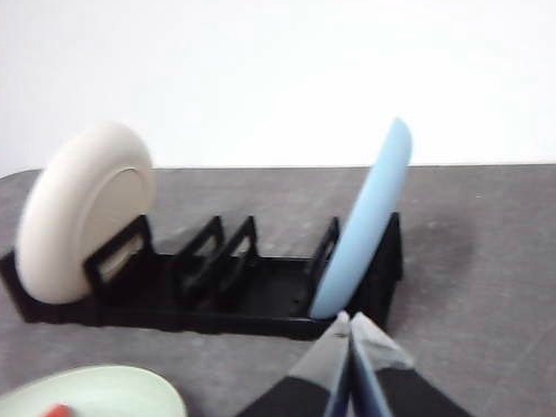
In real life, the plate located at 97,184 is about 0.177 m long.
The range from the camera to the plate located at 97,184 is 0.470 m.
